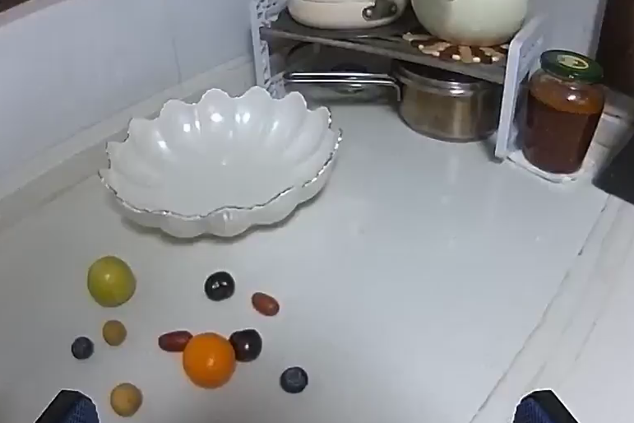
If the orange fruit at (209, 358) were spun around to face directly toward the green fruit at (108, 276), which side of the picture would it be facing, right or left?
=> left
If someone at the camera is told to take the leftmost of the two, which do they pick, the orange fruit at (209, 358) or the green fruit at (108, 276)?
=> the green fruit
